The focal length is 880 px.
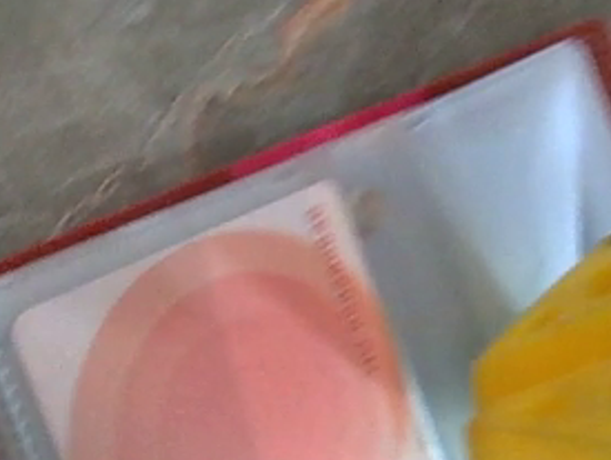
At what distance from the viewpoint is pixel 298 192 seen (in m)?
0.13

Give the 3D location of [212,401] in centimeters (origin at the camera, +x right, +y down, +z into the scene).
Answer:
(-1.3, 2.3, 11.9)

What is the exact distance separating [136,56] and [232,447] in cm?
5.8

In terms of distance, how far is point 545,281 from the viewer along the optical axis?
0.540 feet

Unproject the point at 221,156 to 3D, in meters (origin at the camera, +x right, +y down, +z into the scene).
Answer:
(-0.013, -0.011, 0.136)

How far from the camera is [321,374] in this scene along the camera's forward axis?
128 millimetres

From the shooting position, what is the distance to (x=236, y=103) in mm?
139

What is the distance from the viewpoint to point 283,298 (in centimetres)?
12.5

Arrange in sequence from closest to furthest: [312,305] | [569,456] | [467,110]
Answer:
[569,456] < [312,305] < [467,110]

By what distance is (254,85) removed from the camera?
5.57 inches

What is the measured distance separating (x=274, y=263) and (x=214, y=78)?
3.3cm

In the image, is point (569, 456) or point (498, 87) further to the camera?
point (498, 87)

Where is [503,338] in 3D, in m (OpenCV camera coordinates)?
(0.031, 0.017, 0.138)

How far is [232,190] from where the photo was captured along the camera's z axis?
12.8 centimetres

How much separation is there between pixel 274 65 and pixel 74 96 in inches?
1.39

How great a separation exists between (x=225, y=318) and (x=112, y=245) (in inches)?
0.72

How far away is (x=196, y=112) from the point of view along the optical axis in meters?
0.14

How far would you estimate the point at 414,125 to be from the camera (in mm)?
153

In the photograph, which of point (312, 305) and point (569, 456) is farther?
point (312, 305)

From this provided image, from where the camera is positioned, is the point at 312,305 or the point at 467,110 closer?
the point at 312,305

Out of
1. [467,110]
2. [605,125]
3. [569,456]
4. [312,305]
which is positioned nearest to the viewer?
[569,456]

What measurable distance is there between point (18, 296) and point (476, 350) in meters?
0.08
